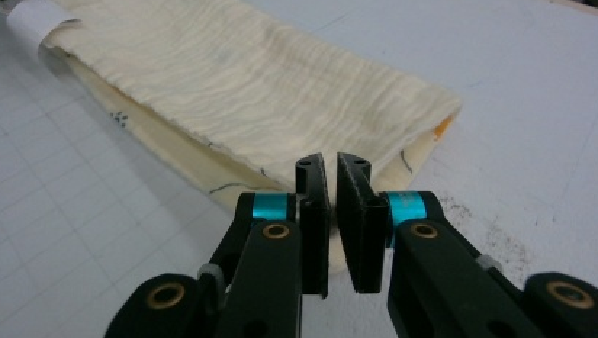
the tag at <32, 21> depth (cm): 23.0
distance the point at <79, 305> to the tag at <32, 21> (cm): 21.9
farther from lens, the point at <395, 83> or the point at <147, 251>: point at <395, 83>
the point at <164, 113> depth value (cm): 18.5
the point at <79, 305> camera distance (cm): 13.4
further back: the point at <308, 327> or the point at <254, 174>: point at <254, 174>
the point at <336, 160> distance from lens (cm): 17.8
